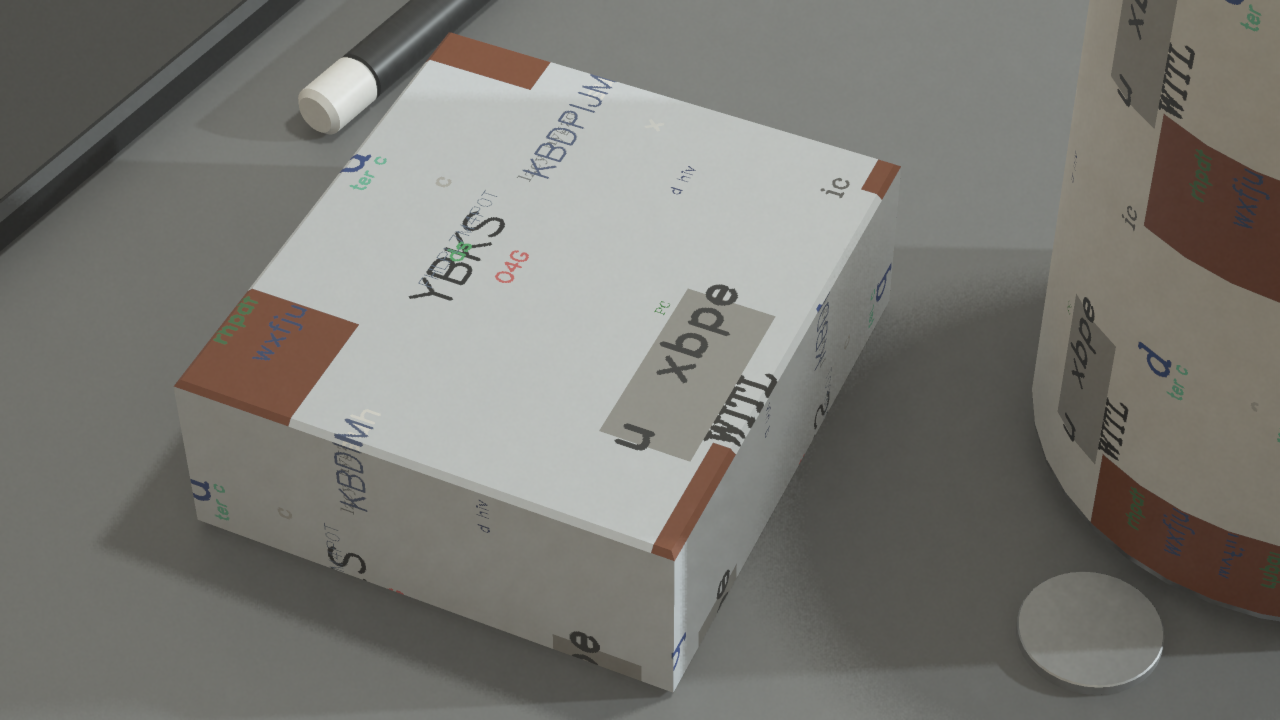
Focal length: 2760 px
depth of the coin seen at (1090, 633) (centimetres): 36
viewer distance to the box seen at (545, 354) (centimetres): 36
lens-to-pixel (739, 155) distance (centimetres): 39
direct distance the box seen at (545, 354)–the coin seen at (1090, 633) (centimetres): 8
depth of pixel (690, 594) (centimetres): 35
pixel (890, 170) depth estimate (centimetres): 38
